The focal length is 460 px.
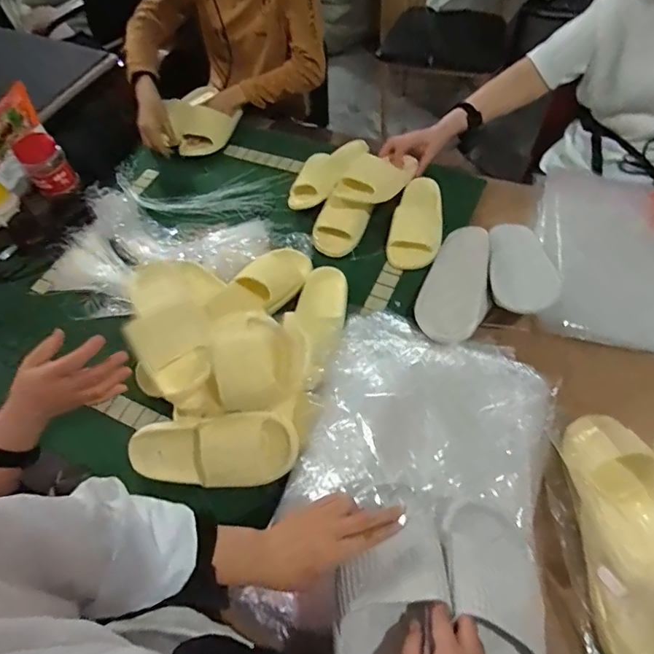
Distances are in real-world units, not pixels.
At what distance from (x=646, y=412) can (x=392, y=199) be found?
56.2 cm

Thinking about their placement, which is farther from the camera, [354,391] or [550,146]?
[550,146]

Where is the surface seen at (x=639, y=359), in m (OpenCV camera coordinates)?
(0.482, 0.049, 0.710)

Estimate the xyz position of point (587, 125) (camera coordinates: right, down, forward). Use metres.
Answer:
(0.610, -0.471, 1.070)

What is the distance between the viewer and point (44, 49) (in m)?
1.215

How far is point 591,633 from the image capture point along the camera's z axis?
1.875 feet

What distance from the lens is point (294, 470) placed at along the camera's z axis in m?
0.648

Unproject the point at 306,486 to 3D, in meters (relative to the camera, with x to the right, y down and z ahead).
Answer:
(-0.027, 0.216, 0.630)

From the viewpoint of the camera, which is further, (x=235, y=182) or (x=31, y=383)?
(x=235, y=182)

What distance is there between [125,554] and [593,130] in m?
1.208

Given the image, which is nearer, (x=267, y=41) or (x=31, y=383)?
(x=31, y=383)

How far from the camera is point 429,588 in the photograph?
1.499ft

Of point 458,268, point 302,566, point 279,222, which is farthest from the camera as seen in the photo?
point 279,222

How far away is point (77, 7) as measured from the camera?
1575 millimetres

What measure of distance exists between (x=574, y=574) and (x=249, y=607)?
41.8 centimetres

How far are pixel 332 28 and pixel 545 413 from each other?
2.220 m

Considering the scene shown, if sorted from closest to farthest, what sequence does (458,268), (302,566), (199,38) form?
1. (302,566)
2. (458,268)
3. (199,38)

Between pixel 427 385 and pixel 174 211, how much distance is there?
2.221 feet

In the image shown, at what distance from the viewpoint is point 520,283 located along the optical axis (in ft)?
2.512

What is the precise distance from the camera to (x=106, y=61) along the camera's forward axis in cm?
115.1

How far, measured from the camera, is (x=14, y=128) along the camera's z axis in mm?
934

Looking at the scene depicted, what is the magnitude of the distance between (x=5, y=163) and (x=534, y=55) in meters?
1.106

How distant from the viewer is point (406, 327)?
2.553 ft
